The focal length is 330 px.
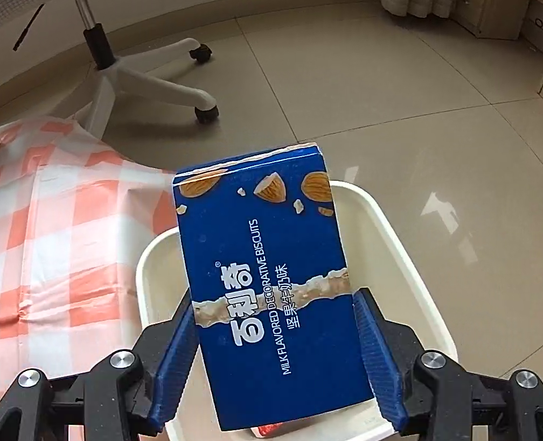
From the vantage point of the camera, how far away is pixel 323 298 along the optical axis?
0.370 ft

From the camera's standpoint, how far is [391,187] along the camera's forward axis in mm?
622

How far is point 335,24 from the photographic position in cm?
100.9

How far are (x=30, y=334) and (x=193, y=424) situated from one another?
0.577 feet

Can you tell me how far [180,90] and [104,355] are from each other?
23.85 inches

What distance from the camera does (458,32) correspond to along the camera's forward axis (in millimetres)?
990

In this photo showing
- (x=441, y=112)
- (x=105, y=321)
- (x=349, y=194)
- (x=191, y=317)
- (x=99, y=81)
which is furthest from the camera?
(x=441, y=112)

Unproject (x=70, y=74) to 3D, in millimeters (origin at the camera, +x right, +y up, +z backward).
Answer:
(-781, 558, -1025)

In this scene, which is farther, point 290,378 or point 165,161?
point 165,161

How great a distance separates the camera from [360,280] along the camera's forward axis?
1.163 ft

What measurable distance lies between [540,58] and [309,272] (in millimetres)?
1534

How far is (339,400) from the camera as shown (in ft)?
0.355

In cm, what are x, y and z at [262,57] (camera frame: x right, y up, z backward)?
(-2.9, 48.6, -90.8)

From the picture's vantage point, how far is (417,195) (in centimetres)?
60.7

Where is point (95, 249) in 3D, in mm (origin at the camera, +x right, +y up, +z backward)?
(-172, -28, -291)

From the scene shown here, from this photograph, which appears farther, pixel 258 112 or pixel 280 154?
pixel 258 112

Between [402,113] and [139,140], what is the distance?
0.640m

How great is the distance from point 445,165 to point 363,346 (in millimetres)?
657

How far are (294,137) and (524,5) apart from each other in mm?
1208

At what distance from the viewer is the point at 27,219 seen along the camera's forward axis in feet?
1.037

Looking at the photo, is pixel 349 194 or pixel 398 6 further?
pixel 398 6

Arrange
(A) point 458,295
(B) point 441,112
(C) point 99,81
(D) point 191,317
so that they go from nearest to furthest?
(D) point 191,317
(A) point 458,295
(C) point 99,81
(B) point 441,112

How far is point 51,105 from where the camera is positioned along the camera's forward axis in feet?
3.046
